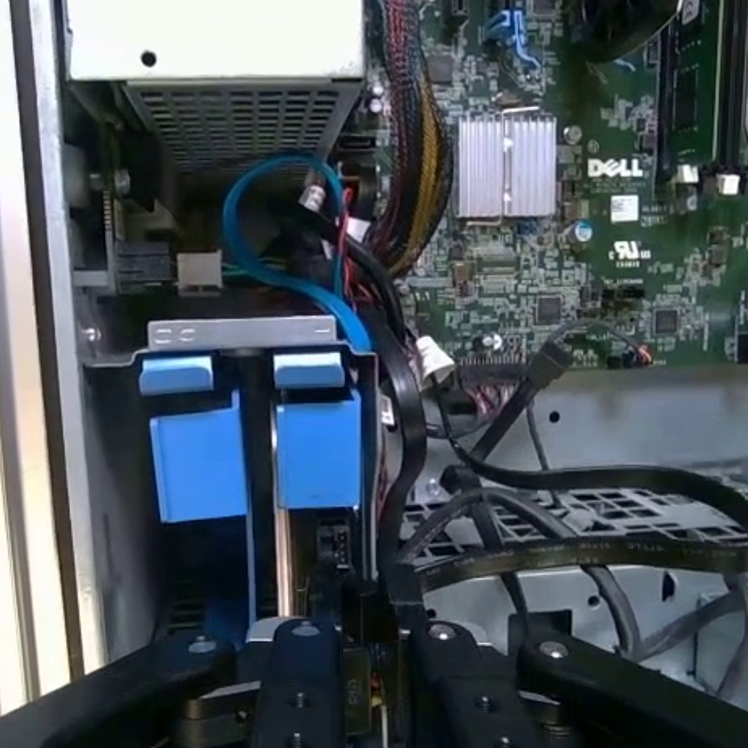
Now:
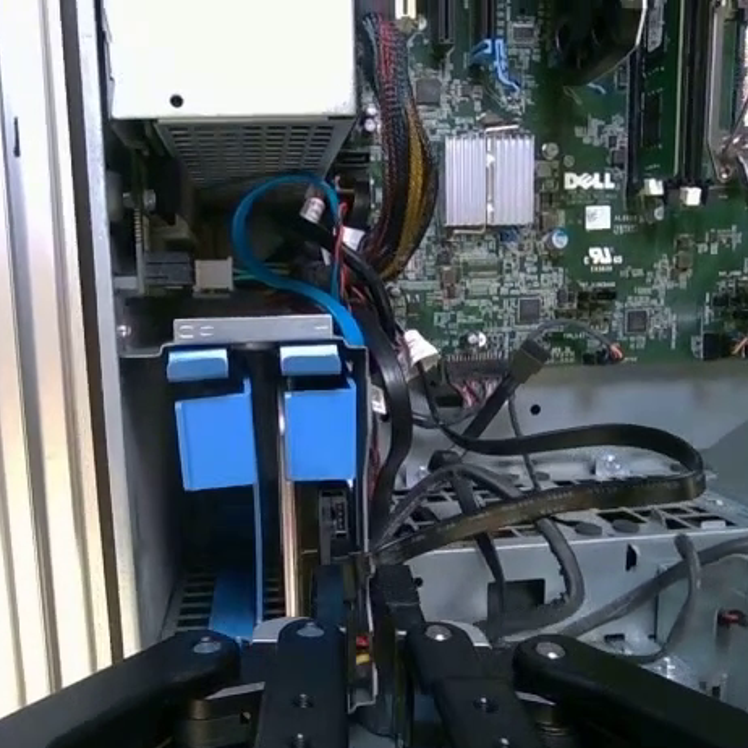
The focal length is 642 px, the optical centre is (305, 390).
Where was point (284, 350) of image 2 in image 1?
[278, 358]
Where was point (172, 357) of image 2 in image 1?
[146, 365]
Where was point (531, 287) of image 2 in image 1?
[551, 284]
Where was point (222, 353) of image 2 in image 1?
[206, 362]
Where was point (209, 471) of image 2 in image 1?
[190, 500]
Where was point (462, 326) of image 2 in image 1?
[475, 326]
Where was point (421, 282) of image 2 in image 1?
[432, 279]
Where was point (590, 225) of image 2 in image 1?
[615, 217]
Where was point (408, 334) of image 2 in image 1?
[421, 340]
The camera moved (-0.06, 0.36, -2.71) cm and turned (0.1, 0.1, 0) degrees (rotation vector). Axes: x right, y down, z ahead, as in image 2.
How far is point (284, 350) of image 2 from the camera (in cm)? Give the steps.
Same point in image 1: (278, 358)
Lens distortion: small
With the camera's turn undone = (278, 358) rotated by (-0.1, -0.1, 0) degrees = (277, 359)
Shift in y = 359 - 350 = 9 px, too small to triangulate
Estimated depth ~ 17.7 cm
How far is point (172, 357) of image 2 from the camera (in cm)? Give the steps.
Same point in image 1: (146, 365)
Lens distortion: small
With the camera's turn undone = (146, 365) rotated by (-0.1, -0.1, 0) degrees = (145, 366)
Shift in x = 145 - 172 = -27 px
Pixels from centre = 145 - 305 = -160 px
Depth = (focal length * move right - pixels from centre * move ahead) / shift = (642 * (-0.06) - (-160) * (-2.71)) / (-27) = (-38.52 - 433.6) / (-27) = -472.12 / (-27) = 17.5 cm
